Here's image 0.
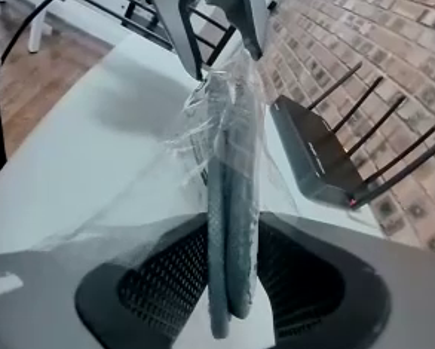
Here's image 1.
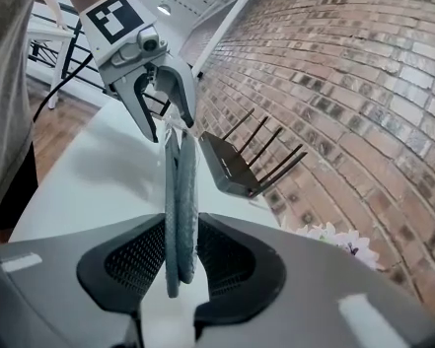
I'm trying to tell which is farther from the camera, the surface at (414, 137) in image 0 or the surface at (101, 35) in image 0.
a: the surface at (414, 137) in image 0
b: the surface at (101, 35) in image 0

b: the surface at (101, 35) in image 0

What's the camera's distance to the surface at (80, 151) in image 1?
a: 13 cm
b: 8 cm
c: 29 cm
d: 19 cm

d: 19 cm

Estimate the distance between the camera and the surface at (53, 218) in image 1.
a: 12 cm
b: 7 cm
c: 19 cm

a: 12 cm

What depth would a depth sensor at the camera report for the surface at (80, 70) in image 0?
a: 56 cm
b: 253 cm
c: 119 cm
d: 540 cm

c: 119 cm

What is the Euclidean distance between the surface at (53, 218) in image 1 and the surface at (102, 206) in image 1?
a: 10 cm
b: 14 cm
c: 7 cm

c: 7 cm

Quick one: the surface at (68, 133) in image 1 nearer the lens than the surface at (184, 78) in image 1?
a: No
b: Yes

a: No

